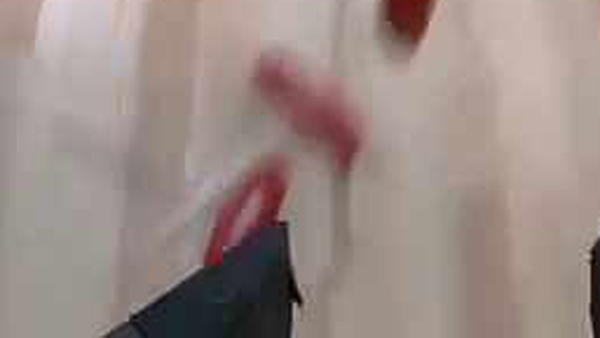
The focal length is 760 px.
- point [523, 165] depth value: 44.2 centimeters
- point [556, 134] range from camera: 45.5 centimeters
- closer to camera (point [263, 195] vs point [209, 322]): Point [209, 322]
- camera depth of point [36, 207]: 39.4 centimeters
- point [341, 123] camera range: 43.6 centimeters
